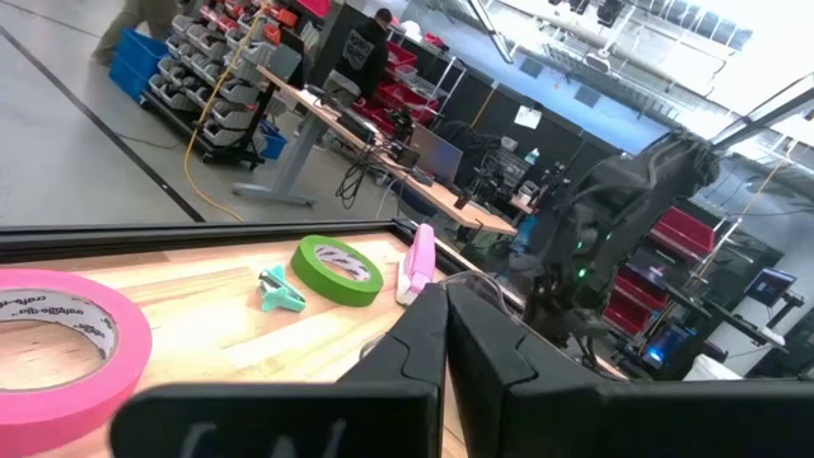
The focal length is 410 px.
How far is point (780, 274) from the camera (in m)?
3.278
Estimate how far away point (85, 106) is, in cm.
261.5
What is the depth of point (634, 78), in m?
4.412
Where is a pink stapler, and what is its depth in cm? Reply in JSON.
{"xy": [416, 266], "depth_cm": 59.9}
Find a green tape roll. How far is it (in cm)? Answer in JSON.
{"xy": [321, 249], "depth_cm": 54.9}
